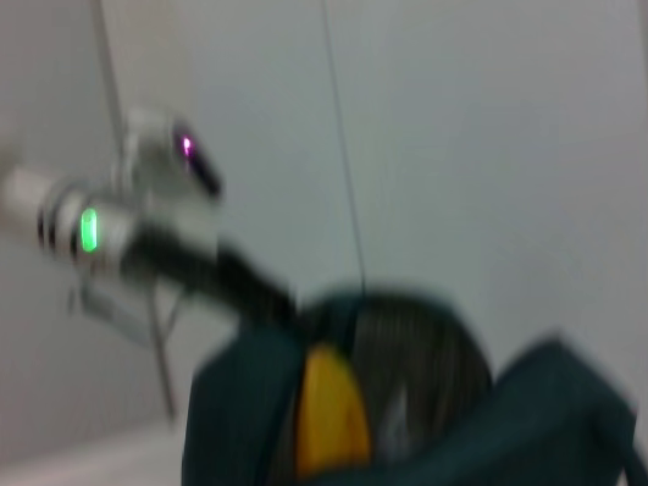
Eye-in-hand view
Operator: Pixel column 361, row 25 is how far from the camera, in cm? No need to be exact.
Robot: 70 cm
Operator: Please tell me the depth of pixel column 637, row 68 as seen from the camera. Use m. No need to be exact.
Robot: 0.49 m
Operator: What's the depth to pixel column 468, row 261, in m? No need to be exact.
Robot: 0.66 m
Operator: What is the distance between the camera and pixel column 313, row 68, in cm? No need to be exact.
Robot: 78 cm
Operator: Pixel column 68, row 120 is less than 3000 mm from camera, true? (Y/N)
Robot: Y
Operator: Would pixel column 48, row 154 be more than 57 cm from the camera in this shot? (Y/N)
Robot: Y
